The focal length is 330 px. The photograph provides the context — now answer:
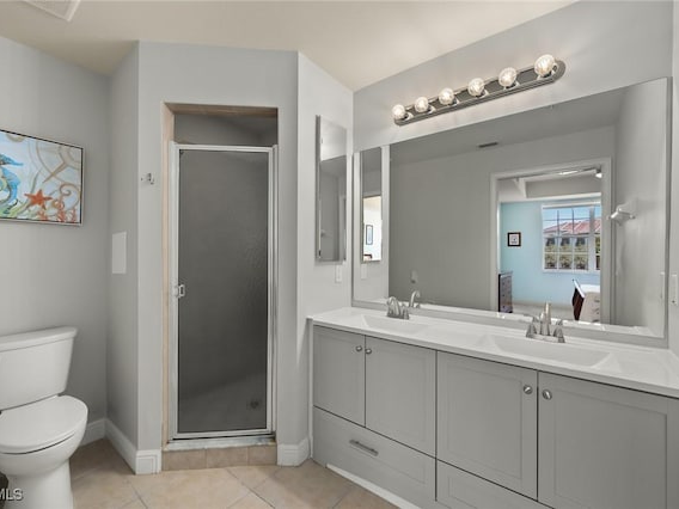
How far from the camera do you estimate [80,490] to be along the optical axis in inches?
66.5

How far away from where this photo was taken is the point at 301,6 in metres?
1.63

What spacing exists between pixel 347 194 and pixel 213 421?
1.74m

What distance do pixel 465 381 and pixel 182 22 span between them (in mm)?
2264

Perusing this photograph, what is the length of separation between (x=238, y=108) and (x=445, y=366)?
1828 mm

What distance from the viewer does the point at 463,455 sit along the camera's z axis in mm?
1498

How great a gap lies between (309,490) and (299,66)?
2.41 meters

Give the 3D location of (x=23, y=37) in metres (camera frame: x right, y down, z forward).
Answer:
(-1.79, -1.23, 1.79)

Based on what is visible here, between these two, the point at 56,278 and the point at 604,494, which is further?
the point at 56,278

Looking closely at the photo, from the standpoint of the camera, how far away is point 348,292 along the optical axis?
8.03 ft

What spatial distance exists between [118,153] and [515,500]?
2.78 meters

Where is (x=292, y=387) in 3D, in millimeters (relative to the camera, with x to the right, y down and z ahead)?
(-293, 811, 2015)

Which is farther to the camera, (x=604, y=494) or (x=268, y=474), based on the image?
(x=268, y=474)

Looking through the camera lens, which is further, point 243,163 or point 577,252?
point 243,163

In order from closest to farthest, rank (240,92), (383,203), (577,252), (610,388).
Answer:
(610,388)
(577,252)
(240,92)
(383,203)

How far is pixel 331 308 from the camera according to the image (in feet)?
7.53

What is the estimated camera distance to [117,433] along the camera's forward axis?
2073mm

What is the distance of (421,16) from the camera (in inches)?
68.4

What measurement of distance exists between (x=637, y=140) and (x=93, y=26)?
2.72 m

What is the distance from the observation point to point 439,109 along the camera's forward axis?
81.0 inches

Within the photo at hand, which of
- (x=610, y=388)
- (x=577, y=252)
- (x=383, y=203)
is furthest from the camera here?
(x=383, y=203)

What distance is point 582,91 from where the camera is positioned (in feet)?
5.39

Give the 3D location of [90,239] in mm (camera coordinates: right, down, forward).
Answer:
(-1676, -101, 2148)
